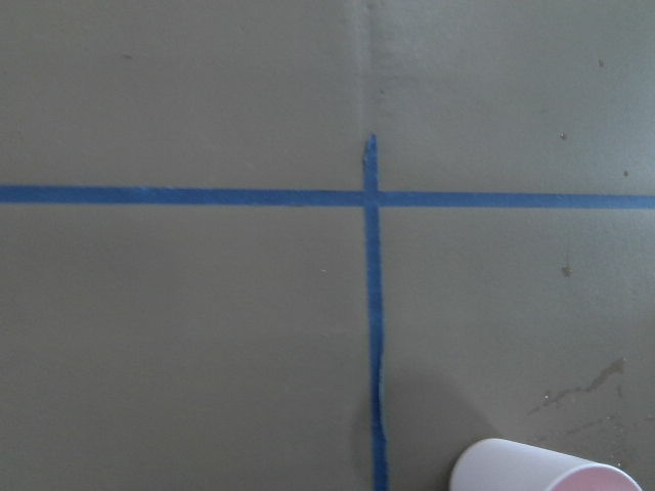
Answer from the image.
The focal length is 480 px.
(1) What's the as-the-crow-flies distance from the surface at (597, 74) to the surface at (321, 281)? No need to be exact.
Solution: 27 cm.
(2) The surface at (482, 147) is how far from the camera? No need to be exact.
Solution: 33 cm.
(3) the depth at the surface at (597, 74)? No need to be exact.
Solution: 36 cm.
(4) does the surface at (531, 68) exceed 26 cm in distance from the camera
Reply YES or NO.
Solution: YES.
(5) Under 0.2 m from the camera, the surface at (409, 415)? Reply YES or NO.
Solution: NO.
